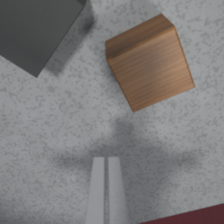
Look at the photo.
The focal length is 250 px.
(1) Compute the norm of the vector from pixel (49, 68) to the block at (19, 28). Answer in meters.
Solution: It comes to 0.08 m.
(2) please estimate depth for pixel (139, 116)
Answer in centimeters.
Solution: About 27 cm.
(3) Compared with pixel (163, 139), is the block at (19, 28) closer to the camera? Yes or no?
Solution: Yes
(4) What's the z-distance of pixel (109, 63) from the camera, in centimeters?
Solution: Roughly 18 cm from the viewpoint.
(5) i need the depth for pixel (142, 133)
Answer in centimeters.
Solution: Close to 28 cm.
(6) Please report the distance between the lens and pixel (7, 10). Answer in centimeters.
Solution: I'd estimate 15 cm.
